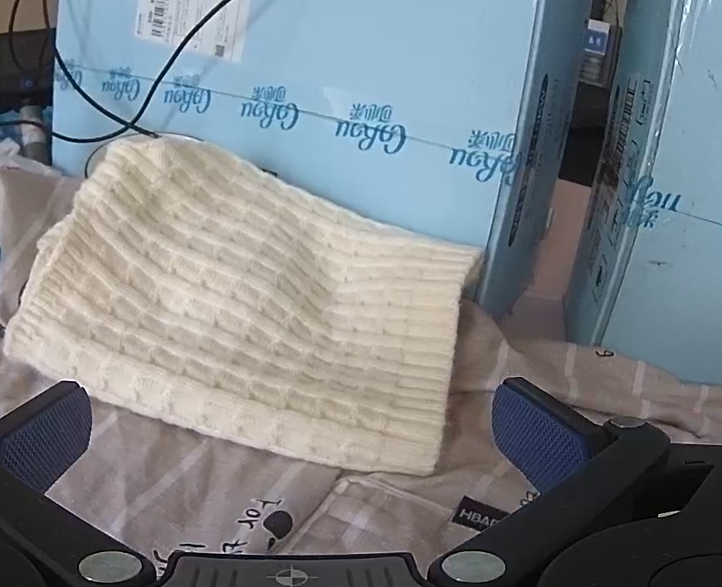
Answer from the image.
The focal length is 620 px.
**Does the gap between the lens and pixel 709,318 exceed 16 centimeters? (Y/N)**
Y

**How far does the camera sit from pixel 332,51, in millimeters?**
398

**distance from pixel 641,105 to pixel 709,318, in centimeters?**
13.6

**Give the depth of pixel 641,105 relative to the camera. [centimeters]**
34.1

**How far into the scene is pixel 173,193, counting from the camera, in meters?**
0.348

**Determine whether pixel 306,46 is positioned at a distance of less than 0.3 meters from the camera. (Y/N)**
N

